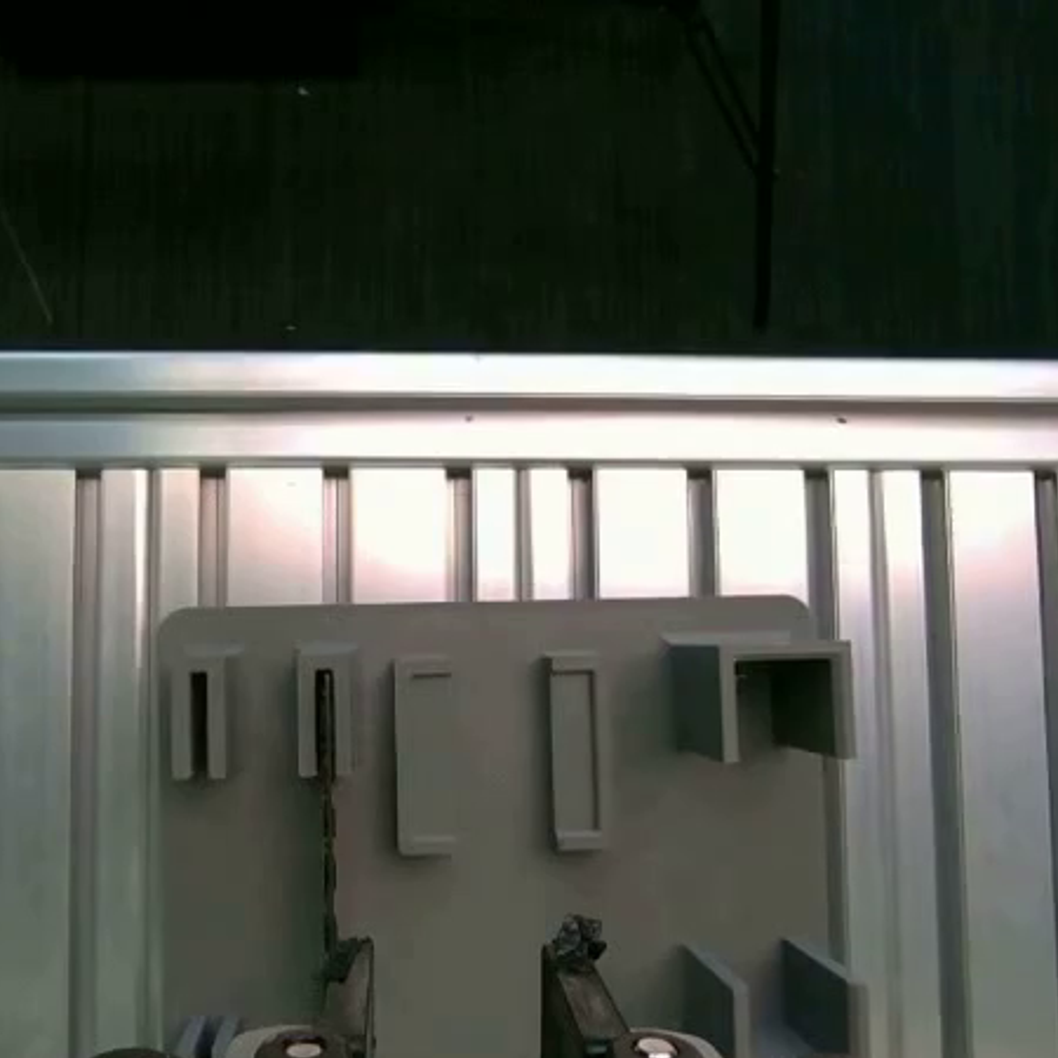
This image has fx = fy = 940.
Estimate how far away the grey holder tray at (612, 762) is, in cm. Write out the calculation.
Actual size ~ 20.9 cm
Opposite edges: (164, 872), (829, 858)
Size in the image = sqrt((829 - 164)**2 + (872 - 858)**2) = 665 px
Depth = focal length * actual size / size in the image = 940 * 20.9 / 665 = 29.5 cm
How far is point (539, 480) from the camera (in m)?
0.30
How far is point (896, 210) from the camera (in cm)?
116.2
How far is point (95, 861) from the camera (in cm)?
28.9
